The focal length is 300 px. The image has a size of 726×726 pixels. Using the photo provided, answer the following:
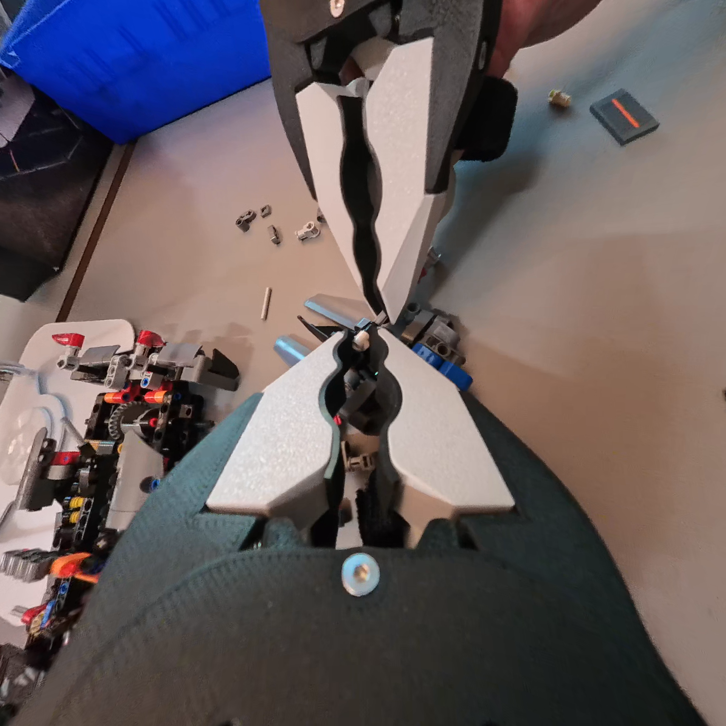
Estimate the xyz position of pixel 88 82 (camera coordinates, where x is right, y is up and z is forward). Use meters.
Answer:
(-0.274, 0.280, 0.304)

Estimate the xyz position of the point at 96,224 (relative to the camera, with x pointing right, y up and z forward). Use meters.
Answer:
(-0.299, 0.156, 0.343)

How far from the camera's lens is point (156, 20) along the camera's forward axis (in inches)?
10.00

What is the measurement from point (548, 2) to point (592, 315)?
0.383 feet

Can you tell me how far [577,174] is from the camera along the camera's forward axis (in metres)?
0.161

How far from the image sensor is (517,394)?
142 mm

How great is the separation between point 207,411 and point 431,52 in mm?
213

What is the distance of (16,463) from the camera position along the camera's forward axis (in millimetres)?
246

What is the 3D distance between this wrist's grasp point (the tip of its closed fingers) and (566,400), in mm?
97

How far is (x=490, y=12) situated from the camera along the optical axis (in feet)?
0.273

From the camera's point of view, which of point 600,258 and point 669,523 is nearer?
point 669,523

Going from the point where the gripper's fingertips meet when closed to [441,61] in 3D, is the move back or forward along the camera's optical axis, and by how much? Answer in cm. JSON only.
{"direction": "back", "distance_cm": 6.2}

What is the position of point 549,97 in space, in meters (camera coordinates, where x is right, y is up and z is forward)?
(0.107, 0.153, 0.175)

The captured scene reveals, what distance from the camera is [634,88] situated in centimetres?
16.3

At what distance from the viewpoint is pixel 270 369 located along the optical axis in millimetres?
198

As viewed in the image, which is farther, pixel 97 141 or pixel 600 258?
pixel 97 141

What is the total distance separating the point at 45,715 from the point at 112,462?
0.180 metres

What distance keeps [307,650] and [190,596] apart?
20 mm

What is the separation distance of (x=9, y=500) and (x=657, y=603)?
1.338 feet

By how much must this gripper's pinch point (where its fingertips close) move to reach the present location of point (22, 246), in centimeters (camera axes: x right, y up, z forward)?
(-34.9, 10.4, 16.0)

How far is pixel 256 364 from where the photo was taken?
8.01 inches

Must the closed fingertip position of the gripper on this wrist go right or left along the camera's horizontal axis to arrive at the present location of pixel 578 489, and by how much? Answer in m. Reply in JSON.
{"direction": "right", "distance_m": 0.088}

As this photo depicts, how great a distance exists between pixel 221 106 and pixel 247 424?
38.4 centimetres

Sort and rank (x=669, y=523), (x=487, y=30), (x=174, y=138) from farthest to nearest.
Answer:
(x=174, y=138) > (x=669, y=523) > (x=487, y=30)

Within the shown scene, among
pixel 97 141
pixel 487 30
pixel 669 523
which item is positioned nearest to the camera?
pixel 487 30

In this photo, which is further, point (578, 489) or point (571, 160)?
point (571, 160)

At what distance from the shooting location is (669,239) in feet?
0.451
